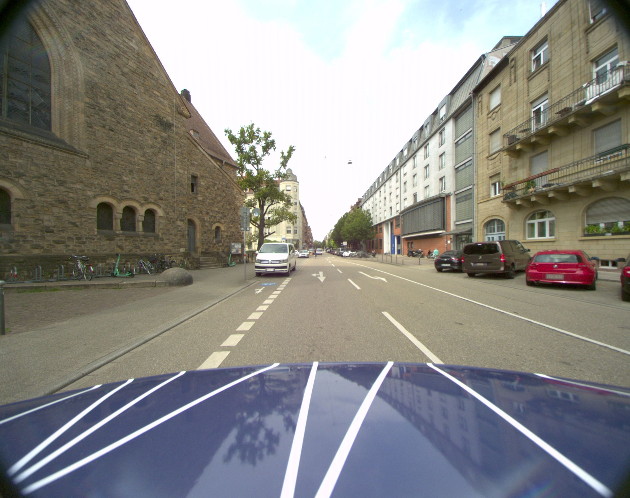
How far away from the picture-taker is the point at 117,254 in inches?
458

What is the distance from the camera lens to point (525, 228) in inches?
598

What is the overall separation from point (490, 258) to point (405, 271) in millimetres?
6101

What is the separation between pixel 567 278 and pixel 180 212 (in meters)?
19.4

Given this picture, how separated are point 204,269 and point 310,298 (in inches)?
426

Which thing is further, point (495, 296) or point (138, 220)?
point (138, 220)

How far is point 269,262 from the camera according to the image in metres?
11.6

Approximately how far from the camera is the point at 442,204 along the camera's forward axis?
25096 millimetres

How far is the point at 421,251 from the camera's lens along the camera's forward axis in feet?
98.2

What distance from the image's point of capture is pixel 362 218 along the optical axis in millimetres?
50320

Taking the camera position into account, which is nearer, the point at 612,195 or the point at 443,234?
the point at 612,195

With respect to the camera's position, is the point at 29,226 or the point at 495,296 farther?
the point at 29,226

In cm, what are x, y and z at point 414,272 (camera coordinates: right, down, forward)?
(691, 150, 1563)

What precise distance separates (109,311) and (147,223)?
933 centimetres

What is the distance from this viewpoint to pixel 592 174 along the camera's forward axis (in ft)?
37.2

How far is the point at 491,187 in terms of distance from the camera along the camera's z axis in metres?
18.7

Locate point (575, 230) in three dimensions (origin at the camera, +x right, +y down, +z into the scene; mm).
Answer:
(14265, -1158, 12189)

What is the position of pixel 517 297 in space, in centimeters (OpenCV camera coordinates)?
(703, 159, 775)

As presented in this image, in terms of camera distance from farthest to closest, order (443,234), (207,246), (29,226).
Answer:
(443,234) → (207,246) → (29,226)

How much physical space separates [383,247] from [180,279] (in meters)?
45.1

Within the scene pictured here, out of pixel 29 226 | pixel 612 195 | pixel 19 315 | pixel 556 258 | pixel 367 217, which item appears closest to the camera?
pixel 19 315

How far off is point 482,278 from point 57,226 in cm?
2057

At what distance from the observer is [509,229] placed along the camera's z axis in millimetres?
16662
